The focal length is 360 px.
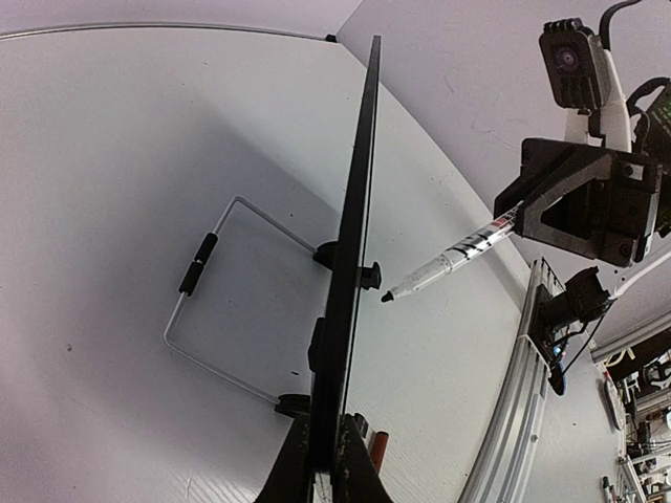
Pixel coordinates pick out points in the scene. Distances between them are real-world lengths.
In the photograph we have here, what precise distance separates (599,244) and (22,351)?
364 mm

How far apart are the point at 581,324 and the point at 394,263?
0.45m

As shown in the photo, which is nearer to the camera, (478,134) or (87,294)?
(87,294)

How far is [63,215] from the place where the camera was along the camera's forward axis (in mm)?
225

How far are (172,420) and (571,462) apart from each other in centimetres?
61.9

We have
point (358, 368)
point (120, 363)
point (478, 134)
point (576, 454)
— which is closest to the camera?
point (120, 363)

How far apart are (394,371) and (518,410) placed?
0.23 m

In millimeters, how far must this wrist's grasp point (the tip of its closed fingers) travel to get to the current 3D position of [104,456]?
173

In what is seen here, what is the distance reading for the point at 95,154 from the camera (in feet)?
0.88

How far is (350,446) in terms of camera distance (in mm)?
73

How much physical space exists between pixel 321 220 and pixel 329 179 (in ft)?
0.25

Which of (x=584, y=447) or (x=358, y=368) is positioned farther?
(x=584, y=447)

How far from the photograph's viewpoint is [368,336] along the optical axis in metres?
0.34

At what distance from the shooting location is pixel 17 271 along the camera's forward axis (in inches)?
7.23

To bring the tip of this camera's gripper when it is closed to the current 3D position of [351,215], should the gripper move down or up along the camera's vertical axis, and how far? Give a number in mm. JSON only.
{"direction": "up", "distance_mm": 60}

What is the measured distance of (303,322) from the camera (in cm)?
30.8

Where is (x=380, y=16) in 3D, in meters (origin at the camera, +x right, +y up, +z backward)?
(0.130, 0.555, -0.738)

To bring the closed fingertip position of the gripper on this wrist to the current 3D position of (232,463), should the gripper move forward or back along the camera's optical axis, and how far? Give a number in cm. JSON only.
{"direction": "forward", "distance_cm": 11.4}

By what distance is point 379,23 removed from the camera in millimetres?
746

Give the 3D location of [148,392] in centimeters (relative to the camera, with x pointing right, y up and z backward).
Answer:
(-11.8, -9.8, -20.3)

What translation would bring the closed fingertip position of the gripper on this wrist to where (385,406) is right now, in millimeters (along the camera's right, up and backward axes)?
(54, -98, -213)

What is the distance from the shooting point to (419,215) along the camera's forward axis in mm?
528

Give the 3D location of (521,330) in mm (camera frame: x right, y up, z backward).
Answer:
(332, -146, -535)

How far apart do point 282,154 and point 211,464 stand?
1.103 feet

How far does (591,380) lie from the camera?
25.29 inches

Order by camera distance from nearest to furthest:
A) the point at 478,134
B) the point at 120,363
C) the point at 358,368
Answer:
the point at 120,363, the point at 358,368, the point at 478,134

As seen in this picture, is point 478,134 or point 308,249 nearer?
point 308,249
